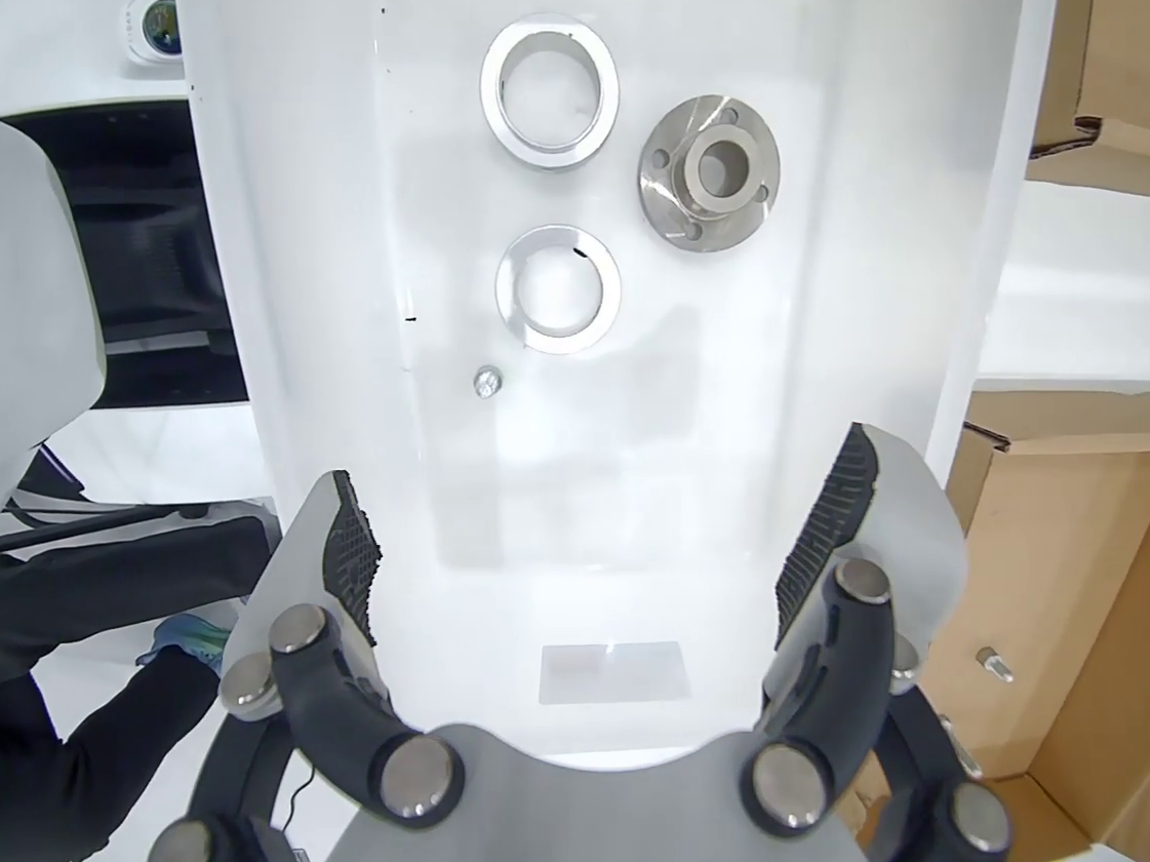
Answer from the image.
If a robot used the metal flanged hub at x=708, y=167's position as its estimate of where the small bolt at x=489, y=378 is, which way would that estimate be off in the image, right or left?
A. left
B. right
B.
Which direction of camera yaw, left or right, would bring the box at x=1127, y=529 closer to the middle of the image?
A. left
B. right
B.
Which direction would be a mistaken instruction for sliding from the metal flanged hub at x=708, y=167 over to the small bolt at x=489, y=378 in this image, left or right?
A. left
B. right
B.
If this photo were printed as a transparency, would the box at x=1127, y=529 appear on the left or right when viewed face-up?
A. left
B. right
B.
